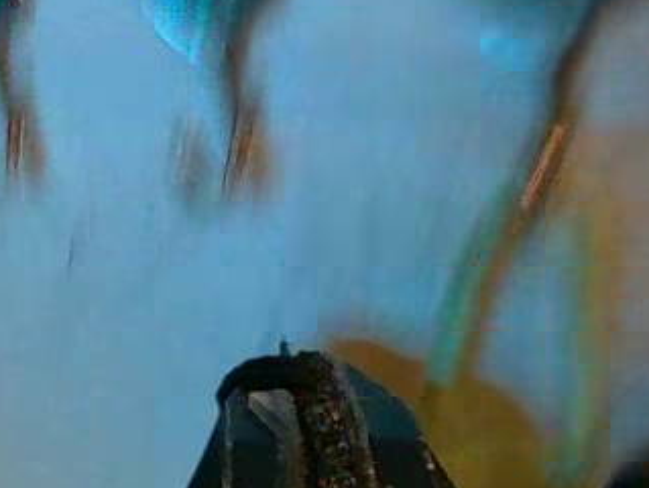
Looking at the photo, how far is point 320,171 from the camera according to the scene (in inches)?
4.70

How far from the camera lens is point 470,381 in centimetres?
12.1

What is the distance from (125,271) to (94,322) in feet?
0.044

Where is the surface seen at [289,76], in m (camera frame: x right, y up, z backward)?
(-0.005, 0.023, -0.116)

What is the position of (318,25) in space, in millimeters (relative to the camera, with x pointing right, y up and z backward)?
(-1, 29, -112)

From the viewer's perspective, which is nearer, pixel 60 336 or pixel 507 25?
pixel 507 25

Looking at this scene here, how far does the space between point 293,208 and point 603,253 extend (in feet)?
0.139

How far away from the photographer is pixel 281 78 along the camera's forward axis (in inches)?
4.60

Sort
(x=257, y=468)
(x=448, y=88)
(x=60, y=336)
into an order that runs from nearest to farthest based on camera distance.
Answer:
(x=257, y=468), (x=448, y=88), (x=60, y=336)

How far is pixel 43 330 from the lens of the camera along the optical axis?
0.488 feet

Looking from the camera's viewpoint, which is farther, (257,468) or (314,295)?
(314,295)

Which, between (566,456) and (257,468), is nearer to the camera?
(257,468)

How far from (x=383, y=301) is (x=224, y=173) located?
0.100ft

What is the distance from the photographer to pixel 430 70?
0.110m

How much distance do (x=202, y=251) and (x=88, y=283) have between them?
0.025 meters

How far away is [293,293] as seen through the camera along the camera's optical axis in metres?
0.127

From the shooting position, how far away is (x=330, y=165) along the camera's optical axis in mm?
119

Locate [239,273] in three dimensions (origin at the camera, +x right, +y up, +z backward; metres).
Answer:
(-0.014, -0.005, -0.130)

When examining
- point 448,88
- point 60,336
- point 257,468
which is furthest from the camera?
point 60,336

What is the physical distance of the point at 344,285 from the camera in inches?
4.86

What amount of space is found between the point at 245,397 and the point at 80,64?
6.4cm

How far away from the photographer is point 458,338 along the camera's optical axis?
0.120m
